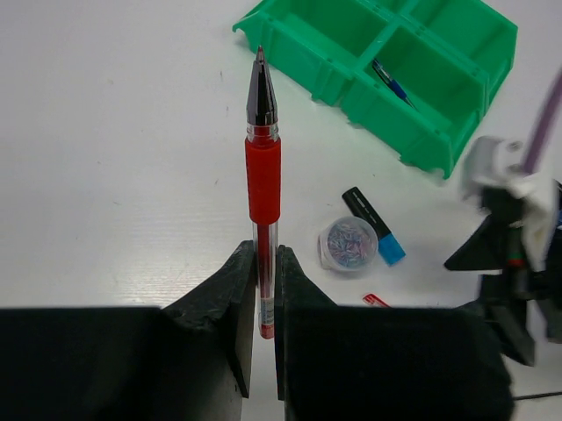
1. How far is the point at (111, 74) from the point at (500, 225)? Measure in meters.
0.469
2. Work out how far the point at (532, 350) is from the point at (295, 194). Measure in meters.
0.276
3. Camera distance of the point at (168, 211)? Measure in meters.
0.402
